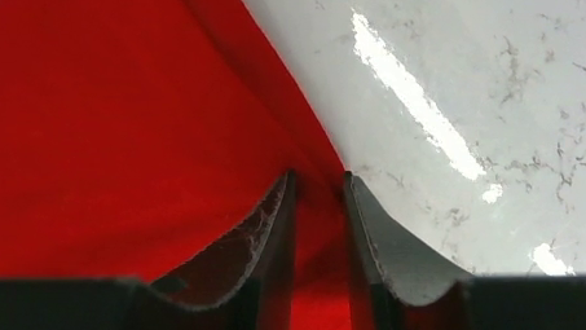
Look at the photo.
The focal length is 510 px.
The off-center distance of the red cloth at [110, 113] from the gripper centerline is 5.8 cm to the left.
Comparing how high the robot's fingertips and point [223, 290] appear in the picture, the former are higher.
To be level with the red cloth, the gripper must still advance 1.2 cm.
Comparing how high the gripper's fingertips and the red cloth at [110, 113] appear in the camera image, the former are lower.
